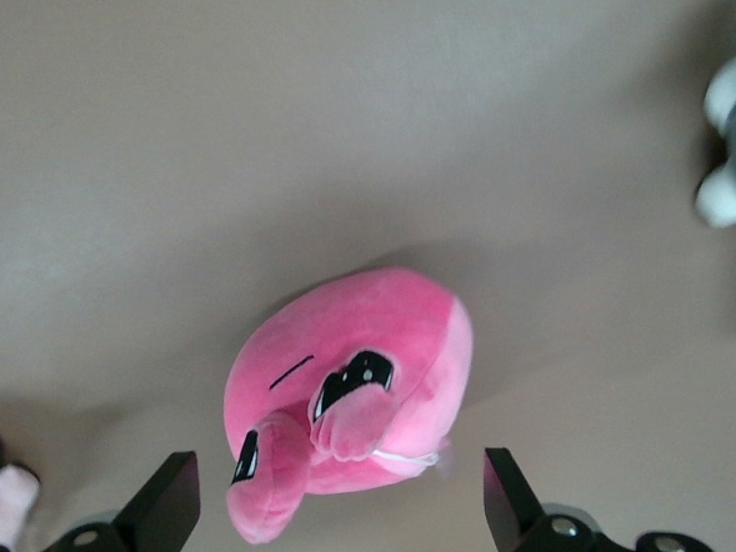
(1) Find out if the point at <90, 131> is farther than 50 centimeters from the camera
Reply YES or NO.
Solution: NO
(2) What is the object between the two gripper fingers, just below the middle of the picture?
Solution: A pink plush toy
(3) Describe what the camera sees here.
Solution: A bright pink plush toy with black and white stitched details lies on a plain greyish-beige surface, just in front of two dark gripper fingers. Part of a grey and white object shows at the right edge, and part of a pale pink object shows at the lower left.
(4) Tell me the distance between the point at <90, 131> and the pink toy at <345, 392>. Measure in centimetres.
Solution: 30.5
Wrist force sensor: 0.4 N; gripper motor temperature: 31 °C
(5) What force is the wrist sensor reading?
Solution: 0.4 N
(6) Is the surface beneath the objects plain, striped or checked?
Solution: Plain
